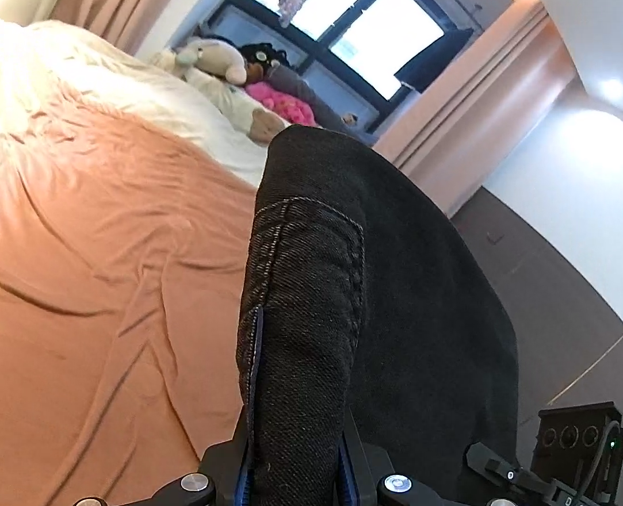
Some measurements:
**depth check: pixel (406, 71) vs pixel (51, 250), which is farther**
Pixel (406, 71)

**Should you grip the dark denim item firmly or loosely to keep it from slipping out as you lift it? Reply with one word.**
Firmly

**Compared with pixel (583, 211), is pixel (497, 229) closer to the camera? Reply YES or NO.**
NO

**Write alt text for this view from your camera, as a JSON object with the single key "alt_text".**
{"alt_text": "A black denim garment held up in front of a bed with an orange cover, with plush toys near a window behind it."}

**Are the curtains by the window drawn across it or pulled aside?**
The curtains are pulled aside, leaving the window uncovered.

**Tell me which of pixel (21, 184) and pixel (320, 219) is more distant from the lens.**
Pixel (21, 184)

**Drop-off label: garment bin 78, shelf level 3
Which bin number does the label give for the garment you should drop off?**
Garment bin 78

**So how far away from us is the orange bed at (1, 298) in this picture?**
Roughly 299 mm

